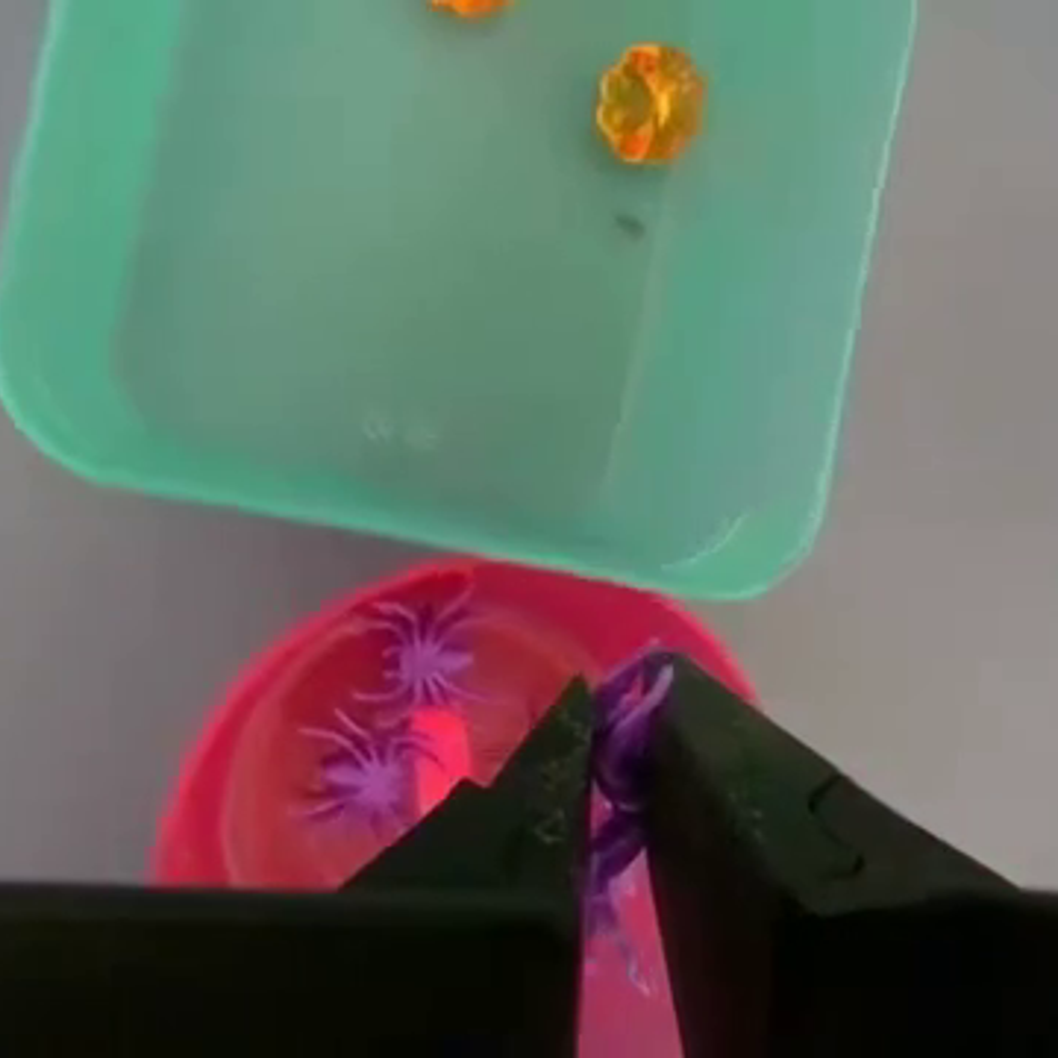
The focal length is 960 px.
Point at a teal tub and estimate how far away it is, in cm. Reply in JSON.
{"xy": [371, 318], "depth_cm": 19.9}
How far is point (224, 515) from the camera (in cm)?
19.4
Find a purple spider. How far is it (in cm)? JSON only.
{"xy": [362, 792], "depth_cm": 19.9}
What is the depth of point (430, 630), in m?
0.20
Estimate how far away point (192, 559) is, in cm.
19.3
